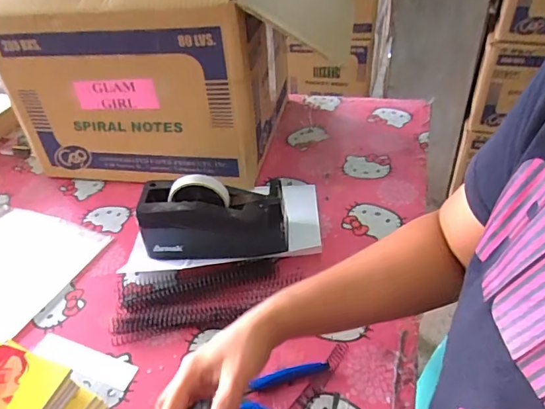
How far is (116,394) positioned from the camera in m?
0.488

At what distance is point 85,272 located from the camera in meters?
0.637

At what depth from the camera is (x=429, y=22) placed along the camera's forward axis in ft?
4.829

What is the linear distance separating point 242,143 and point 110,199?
0.831 feet

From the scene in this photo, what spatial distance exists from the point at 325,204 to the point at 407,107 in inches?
13.52

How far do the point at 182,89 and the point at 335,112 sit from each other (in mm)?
388

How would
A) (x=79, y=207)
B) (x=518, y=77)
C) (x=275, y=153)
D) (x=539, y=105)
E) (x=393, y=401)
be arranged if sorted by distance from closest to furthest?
(x=539, y=105)
(x=393, y=401)
(x=79, y=207)
(x=275, y=153)
(x=518, y=77)

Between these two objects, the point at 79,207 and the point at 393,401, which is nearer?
the point at 393,401

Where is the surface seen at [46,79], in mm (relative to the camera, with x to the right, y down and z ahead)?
(-354, -196, 689)

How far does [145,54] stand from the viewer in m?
0.640

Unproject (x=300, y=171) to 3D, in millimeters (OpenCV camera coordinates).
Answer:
(48, -57, 785)

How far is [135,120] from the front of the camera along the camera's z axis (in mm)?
716

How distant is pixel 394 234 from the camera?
444mm

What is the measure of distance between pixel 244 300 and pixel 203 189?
153 mm

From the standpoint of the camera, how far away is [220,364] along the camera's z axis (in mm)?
367

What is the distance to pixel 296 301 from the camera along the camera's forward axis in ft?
1.316

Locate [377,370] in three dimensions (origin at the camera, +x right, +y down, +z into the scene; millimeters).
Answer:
(114, 181, 497)

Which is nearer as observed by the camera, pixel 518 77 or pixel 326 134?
pixel 326 134

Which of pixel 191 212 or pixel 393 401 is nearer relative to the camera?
pixel 393 401

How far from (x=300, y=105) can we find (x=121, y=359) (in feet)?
2.132

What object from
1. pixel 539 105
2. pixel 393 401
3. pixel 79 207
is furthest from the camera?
pixel 79 207

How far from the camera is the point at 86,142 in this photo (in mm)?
754

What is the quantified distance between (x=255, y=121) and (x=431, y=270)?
1.305ft
